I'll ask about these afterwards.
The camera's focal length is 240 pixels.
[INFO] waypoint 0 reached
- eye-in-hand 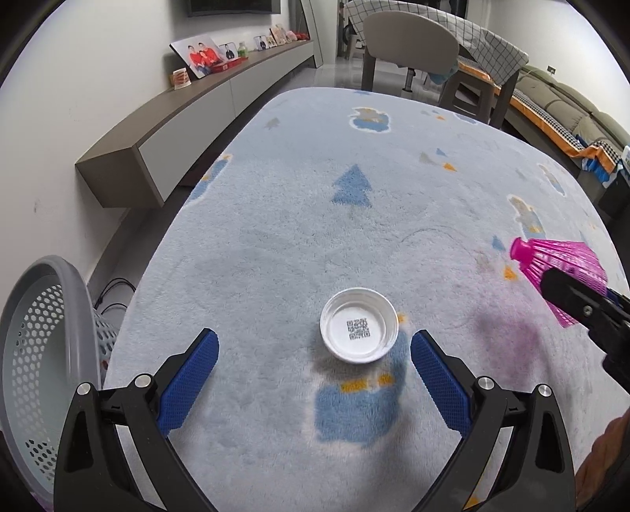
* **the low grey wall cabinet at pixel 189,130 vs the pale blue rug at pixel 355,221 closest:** the pale blue rug
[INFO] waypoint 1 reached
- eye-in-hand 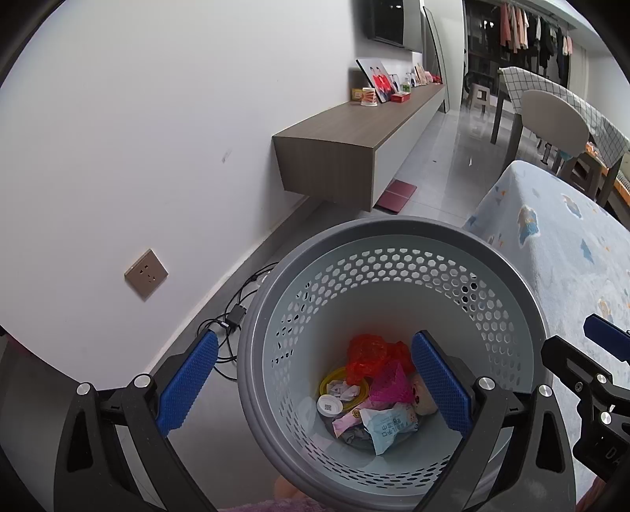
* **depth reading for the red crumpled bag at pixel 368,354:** 0.323 meters
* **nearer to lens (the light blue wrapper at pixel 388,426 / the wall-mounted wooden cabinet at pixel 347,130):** the light blue wrapper
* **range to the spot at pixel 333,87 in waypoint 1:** 0.796 meters
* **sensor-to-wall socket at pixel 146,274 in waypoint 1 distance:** 0.447 meters
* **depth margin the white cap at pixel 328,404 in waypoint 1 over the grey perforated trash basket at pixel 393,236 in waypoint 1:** 0.082 meters
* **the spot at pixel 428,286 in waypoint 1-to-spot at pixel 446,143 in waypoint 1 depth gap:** 1.241 meters
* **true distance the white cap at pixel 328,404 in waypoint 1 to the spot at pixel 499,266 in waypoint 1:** 0.301 meters
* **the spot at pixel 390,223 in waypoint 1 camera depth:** 0.236 meters
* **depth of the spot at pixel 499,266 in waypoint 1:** 0.188 meters
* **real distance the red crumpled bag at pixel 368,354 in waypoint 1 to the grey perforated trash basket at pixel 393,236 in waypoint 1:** 0.178 meters
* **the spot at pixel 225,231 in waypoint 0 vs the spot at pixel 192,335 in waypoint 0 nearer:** the spot at pixel 192,335 in waypoint 0
